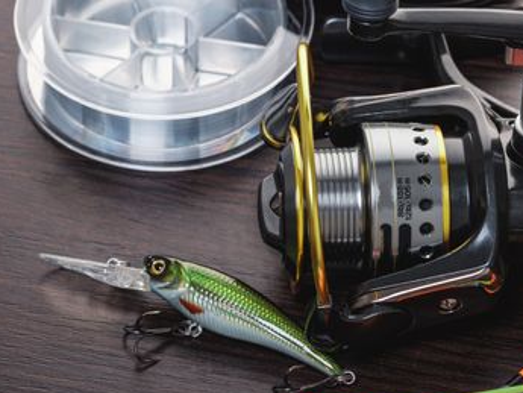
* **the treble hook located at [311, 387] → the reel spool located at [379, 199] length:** 5.9 centimetres
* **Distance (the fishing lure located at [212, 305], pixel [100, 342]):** 3.7 centimetres
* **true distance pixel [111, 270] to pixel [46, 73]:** 8.1 centimetres
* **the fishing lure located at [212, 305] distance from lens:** 60.9 centimetres
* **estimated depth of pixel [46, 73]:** 67.0 centimetres
